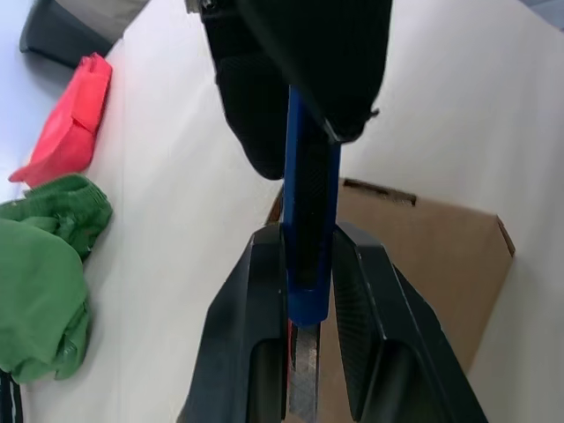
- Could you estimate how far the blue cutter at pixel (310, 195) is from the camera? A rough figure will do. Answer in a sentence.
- The distance from the camera to the blue cutter at pixel (310, 195) is 88 millimeters.
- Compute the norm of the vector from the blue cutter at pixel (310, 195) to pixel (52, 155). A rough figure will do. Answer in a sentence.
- The estimated distance from pixel (52, 155) to the blue cutter at pixel (310, 195) is 568 millimeters.
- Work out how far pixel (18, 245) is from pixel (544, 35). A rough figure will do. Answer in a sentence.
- The direct distance between pixel (18, 245) and pixel (544, 35) works out to 450 millimeters.
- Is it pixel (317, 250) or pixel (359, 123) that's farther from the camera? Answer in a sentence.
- As for pixel (317, 250) and pixel (359, 123), the farther away is pixel (317, 250).
